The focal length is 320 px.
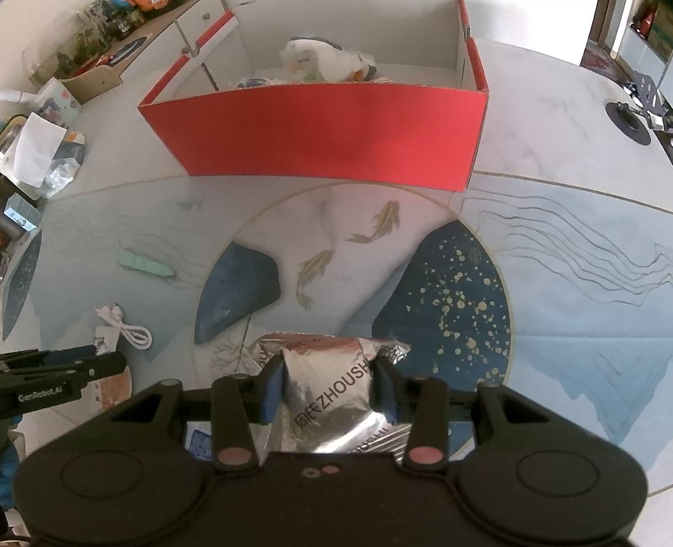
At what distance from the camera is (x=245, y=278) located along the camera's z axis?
254 mm

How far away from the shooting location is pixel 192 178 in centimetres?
31.0

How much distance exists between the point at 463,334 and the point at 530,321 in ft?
0.176

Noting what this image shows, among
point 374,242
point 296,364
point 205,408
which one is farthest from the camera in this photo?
point 374,242

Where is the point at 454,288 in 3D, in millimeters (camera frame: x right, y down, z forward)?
(85, 10, 219)

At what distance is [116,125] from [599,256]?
26.94 inches

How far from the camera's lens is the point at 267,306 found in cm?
24.1

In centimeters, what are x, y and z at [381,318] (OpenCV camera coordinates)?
(3.2, 3.1, 22.1)

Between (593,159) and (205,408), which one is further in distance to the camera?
(593,159)

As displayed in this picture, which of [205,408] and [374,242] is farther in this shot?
[374,242]

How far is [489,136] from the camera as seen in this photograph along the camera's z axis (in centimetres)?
26.0

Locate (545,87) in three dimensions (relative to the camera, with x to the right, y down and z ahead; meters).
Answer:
(0.245, -0.228, 0.273)

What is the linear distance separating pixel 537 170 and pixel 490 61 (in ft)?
0.546

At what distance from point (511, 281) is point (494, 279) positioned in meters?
0.013

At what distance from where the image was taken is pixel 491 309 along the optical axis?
0.208 m

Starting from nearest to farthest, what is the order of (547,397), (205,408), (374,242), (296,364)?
1. (205,408)
2. (296,364)
3. (547,397)
4. (374,242)

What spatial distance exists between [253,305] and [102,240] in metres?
0.235

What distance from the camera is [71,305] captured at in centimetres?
27.8

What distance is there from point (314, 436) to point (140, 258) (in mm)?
275

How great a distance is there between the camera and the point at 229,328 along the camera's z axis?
242 mm

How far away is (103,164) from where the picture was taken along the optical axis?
371 mm

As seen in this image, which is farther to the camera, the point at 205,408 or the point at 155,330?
the point at 155,330

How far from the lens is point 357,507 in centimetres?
4.2
